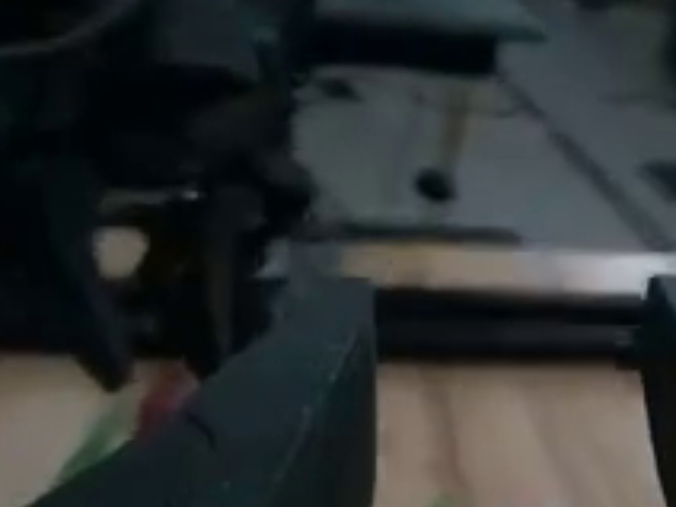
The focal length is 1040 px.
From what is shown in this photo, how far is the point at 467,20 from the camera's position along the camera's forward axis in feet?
3.21

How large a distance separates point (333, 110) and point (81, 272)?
354.2 cm

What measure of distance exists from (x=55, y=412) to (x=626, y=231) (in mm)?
2711

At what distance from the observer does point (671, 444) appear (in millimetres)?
94

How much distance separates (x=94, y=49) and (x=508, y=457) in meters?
0.33

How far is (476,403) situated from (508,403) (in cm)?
2.0

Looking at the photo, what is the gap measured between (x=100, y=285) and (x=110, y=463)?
30.1 cm

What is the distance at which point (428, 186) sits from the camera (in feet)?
4.66

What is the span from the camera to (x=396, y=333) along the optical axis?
66.1 cm

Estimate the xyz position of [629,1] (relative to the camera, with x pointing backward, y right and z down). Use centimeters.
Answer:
(-520.2, 153.0, -131.8)

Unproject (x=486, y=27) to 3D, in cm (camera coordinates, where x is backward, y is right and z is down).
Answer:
(-97.9, 14.5, -22.0)

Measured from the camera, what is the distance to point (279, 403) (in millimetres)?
77

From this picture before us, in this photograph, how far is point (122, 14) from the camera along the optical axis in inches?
14.88

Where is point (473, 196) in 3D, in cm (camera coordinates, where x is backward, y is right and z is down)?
(-324.4, 43.3, -18.6)

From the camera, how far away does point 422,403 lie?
2.025 feet

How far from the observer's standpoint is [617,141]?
12.658ft

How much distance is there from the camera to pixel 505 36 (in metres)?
0.99
